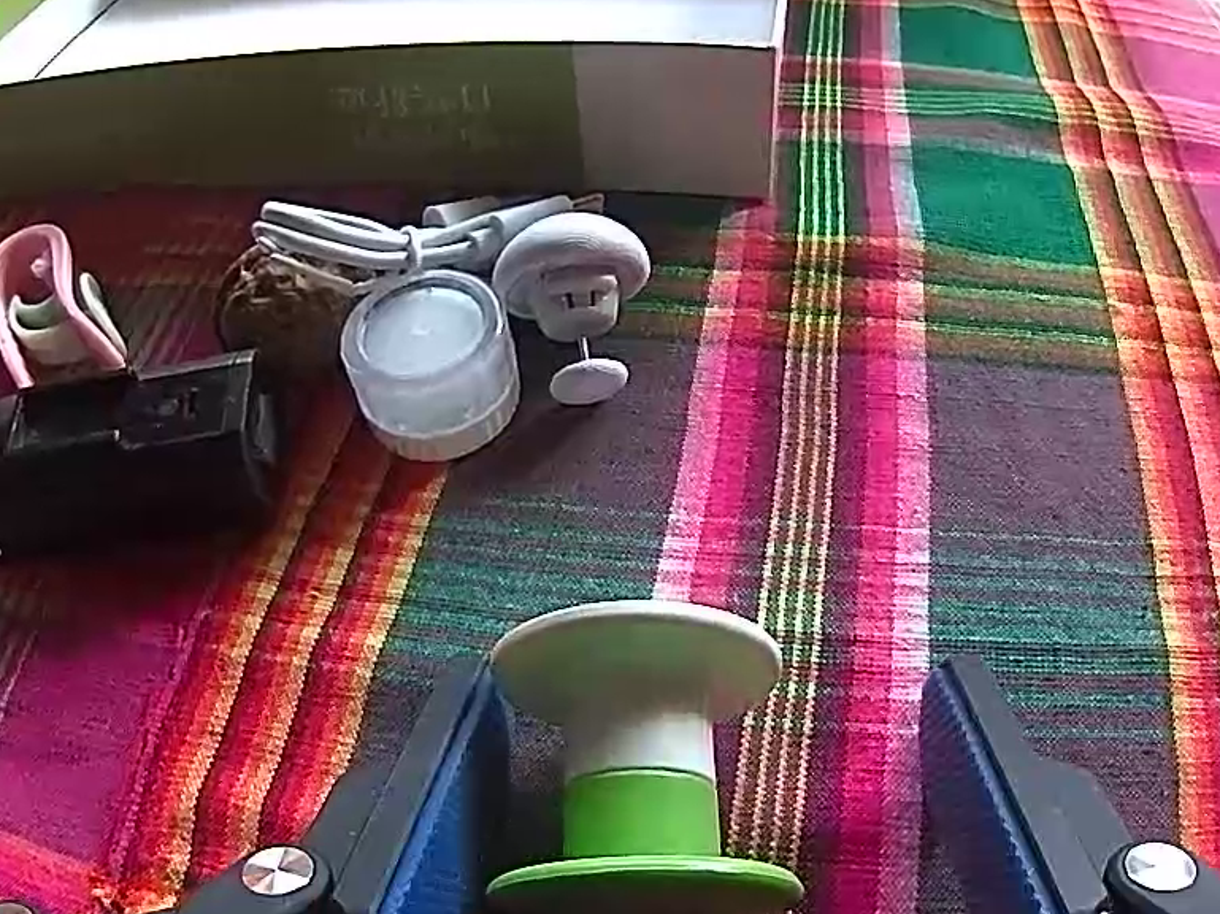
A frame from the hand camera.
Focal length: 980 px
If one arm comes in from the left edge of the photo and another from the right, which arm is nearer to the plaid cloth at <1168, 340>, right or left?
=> right
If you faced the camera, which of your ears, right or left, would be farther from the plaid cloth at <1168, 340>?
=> right
